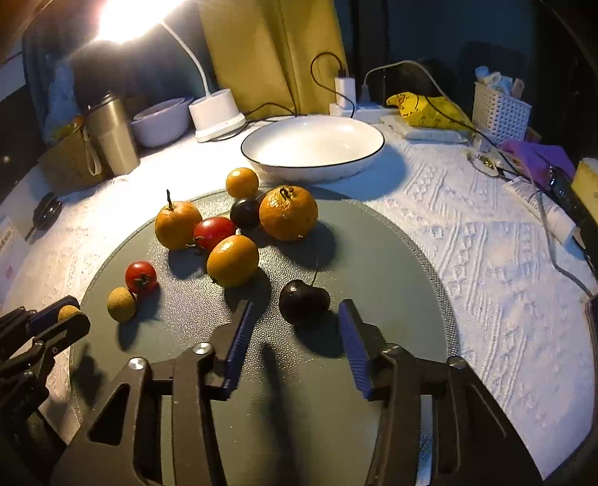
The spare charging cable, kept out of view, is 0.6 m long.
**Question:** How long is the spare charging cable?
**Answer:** The spare charging cable is 0.6 m long.

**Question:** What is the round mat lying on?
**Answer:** The round mat is lying on a white textured tablecloth.

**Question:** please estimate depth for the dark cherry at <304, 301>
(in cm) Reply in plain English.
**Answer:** 12.0 cm or so.

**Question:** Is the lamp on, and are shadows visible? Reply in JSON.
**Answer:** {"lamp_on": true, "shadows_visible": true}

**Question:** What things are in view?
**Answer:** Fruit, round mat, white dish, lamp, tablecloth, basket, gripper

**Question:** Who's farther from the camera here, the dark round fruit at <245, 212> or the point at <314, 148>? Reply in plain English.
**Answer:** The more distant is the point at <314, 148>.

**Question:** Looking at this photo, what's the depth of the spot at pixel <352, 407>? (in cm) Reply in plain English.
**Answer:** Maybe 9.6 cm.

